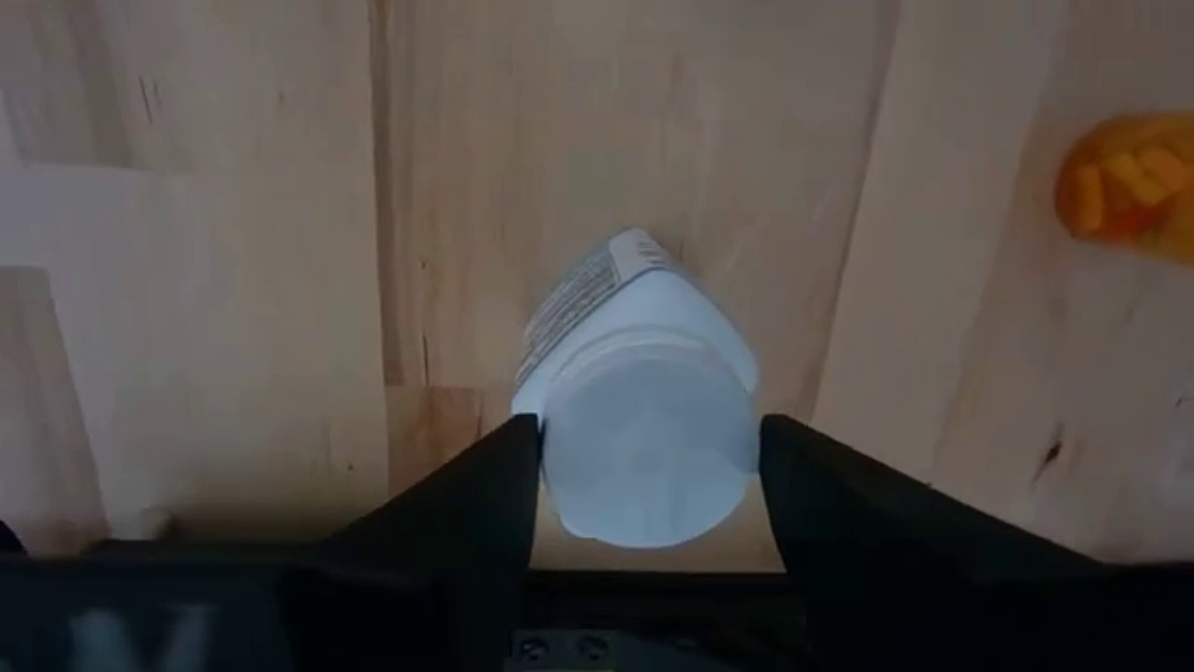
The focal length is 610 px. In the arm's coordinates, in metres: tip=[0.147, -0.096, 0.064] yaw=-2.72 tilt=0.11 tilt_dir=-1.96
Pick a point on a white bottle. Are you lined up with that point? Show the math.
White bottle: pixel (640, 415)
Where the gripper would land: (656, 447)
Gap right in the picture ≈ -0.004 m
Gap up in the picture ≈ 0.008 m
Picture right, in the arm's axes = (cos(yaw), sin(yaw)) = (cos(-2.72), sin(-2.72)) = (-0.912, -0.409)
Picture up, in the arm's axes = (-sin(yaw), cos(yaw)) = (0.409, -0.912)
Move = gap right · picture right + gap up · picture up = -0.004 · (-0.912, -0.409) + 0.008 · (0.409, -0.912) = (0.007, -0.006) m
Target = tip + move = (0.147, -0.096) + (0.007, -0.006) = (0.154, -0.102) m
Length of the move = √(0.007² + (-0.006)²) = 0.009 m
Lined up (within 0.02 m)? 0.009 < 0.02, so yes
